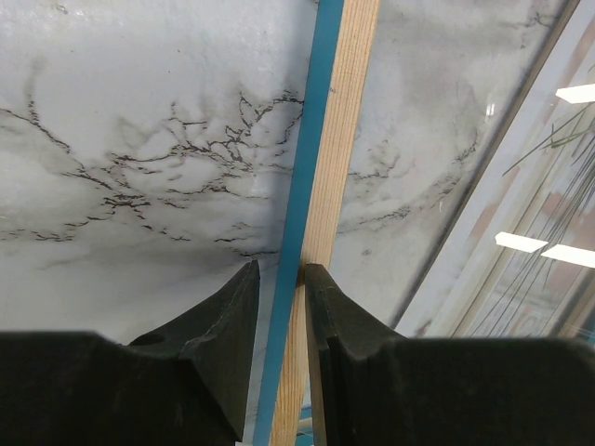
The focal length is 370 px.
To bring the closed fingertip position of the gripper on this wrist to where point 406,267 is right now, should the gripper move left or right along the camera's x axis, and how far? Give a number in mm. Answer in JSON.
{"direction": "right", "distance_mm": 67}

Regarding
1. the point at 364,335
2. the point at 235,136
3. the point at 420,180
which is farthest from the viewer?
the point at 420,180

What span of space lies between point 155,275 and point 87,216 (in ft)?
0.112

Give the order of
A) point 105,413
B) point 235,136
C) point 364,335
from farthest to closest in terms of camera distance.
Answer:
point 235,136 → point 364,335 → point 105,413

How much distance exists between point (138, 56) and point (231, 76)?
0.031 m

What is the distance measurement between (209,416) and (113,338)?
0.099 meters

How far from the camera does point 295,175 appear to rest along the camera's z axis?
15.2cm

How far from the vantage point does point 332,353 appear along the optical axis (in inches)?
2.51

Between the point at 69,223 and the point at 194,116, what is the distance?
57mm

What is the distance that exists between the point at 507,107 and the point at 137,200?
18.8 centimetres

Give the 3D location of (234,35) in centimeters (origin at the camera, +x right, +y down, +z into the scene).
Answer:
(-2.3, -6.7, 12.6)

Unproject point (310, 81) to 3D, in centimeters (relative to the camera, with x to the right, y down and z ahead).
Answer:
(0.4, -5.6, 13.9)

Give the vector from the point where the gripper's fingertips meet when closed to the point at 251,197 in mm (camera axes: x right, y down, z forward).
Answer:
(-14, -31, 2)

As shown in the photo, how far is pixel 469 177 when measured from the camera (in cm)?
19.9

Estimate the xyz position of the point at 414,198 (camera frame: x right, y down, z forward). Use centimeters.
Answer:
(5.9, -1.5, 18.9)

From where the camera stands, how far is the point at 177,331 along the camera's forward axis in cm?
8.0

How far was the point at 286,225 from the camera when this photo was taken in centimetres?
15.9

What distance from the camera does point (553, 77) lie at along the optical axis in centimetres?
19.5

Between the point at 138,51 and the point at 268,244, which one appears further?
the point at 268,244

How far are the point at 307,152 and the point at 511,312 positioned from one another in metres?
0.216

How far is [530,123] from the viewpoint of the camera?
200 mm

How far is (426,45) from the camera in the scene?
159 millimetres

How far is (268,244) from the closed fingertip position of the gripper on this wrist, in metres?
0.019

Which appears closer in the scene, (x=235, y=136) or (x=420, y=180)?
(x=235, y=136)

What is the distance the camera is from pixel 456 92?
17.6 cm

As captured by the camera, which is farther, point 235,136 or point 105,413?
point 235,136

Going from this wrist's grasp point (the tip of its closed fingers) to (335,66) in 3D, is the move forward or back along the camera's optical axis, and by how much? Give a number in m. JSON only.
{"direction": "back", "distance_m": 0.020}
